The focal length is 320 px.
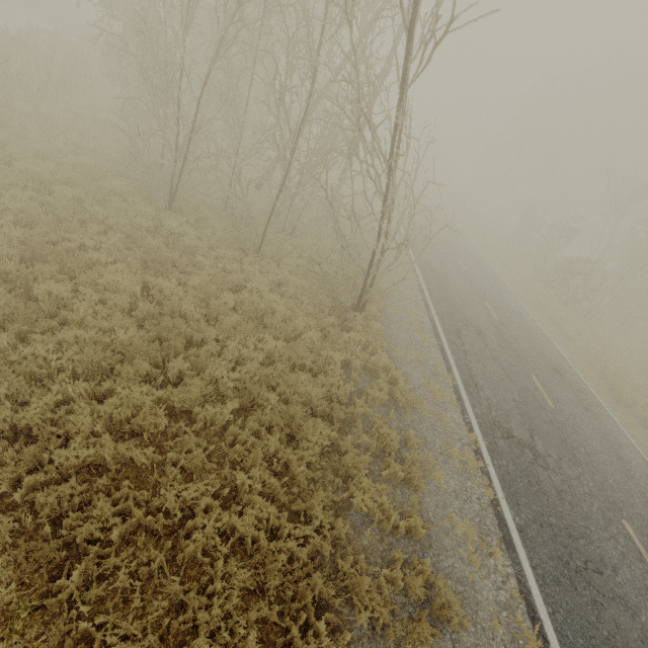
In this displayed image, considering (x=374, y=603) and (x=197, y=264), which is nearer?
(x=374, y=603)

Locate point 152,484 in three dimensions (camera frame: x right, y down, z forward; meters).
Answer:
(-2.71, 2.53, 5.11)

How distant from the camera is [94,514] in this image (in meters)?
4.16

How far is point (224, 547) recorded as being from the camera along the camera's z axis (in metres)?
4.83

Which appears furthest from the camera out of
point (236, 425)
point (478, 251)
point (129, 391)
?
point (478, 251)

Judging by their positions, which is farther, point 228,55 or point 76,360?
point 228,55

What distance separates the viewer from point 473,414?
903cm

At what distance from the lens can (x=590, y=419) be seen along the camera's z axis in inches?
442

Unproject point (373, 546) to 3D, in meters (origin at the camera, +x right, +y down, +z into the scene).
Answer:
(0.84, 3.79, 5.52)

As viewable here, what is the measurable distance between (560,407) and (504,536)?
20.9 ft

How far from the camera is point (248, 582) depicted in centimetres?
462

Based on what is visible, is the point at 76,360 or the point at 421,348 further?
the point at 421,348

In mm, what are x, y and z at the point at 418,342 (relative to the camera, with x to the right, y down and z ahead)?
(3257, 645, 11148)

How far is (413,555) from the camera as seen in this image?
223 inches

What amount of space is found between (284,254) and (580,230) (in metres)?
26.8

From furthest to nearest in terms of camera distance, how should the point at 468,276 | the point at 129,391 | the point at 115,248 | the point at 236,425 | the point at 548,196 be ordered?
1. the point at 548,196
2. the point at 468,276
3. the point at 115,248
4. the point at 236,425
5. the point at 129,391

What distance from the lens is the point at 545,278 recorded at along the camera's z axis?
74.8ft

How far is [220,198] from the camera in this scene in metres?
13.0

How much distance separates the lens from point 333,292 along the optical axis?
9664 mm

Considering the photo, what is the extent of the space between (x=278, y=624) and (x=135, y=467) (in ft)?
10.2

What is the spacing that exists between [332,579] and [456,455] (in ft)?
13.4
